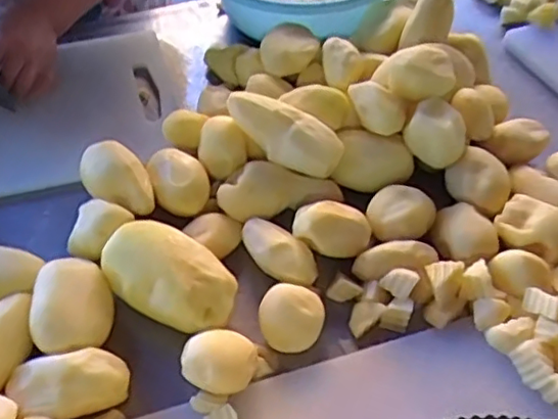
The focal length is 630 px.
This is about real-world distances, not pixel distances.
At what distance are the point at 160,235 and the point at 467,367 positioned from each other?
0.292 m

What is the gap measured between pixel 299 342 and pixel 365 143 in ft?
0.753

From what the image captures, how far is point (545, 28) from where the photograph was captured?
893 millimetres

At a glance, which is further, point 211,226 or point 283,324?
point 211,226

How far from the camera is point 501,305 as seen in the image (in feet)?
1.833

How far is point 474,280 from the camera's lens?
1.868 ft

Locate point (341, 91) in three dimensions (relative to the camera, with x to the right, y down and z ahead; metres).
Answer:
(0.069, -0.131, 0.701)

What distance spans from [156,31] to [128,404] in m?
0.556

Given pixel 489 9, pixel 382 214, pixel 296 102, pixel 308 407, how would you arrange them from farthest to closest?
pixel 489 9
pixel 296 102
pixel 382 214
pixel 308 407

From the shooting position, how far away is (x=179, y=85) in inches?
32.26

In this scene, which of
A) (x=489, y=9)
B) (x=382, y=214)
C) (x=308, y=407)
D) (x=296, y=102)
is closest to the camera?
(x=308, y=407)

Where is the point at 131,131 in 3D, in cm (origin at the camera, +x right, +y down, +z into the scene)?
(-17.7, -9.4, 75.1)

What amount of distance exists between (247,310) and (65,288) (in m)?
0.165

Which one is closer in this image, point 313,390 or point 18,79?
point 313,390

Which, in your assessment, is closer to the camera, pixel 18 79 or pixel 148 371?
pixel 148 371

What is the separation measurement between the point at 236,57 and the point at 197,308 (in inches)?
14.82

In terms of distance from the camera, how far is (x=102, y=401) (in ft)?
1.684

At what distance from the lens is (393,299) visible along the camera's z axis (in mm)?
571

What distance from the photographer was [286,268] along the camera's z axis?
0.581m

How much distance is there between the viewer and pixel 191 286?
540 mm

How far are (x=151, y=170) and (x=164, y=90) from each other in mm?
182

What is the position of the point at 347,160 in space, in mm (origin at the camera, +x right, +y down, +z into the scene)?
(72, -51, 660)

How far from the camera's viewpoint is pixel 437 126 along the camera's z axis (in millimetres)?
629
